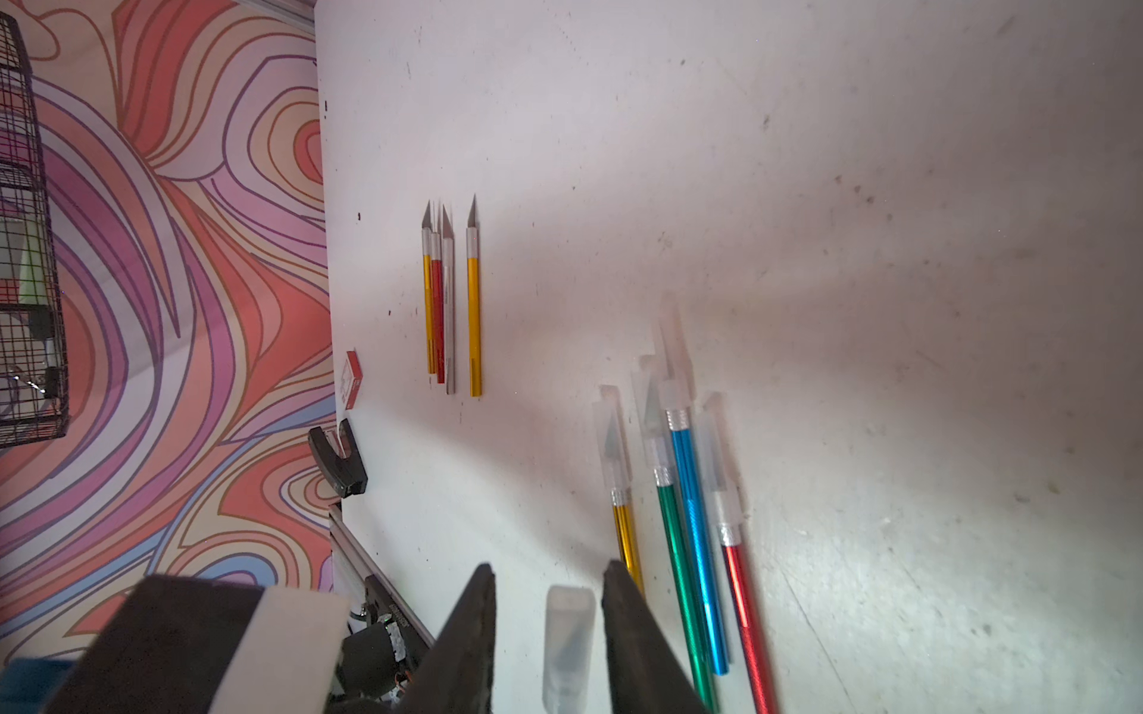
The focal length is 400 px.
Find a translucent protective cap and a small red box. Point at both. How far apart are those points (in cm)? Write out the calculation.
Translucent protective cap: at (605, 410), depth ≈ 20.6 cm
Small red box: at (351, 368), depth ≈ 50.1 cm
Difference in the image plane ≈ 27.8 cm
Depth difference = 50.1 - 20.6 = 29.5 cm
Straight-line distance = √(difference in the image plane² + depth difference²) = √(27.8² + 29.5²) = 40.5 cm
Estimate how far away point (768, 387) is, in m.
0.149
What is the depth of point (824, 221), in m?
0.133
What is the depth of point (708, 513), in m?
0.163
